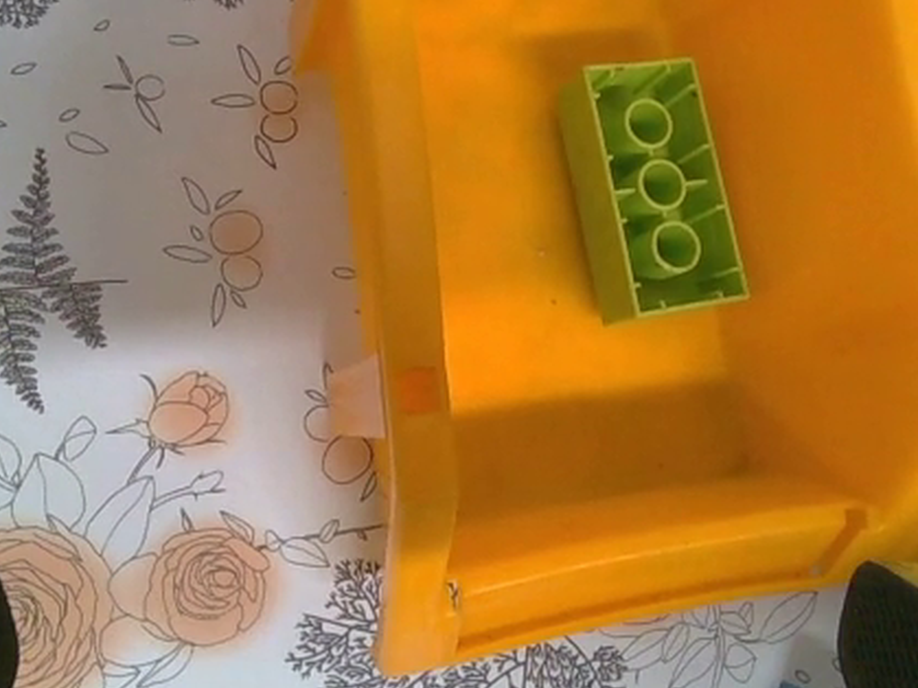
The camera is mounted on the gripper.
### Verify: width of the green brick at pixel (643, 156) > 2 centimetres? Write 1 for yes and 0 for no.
1

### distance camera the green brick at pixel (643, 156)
0.215 metres

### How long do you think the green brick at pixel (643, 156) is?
0.063 metres

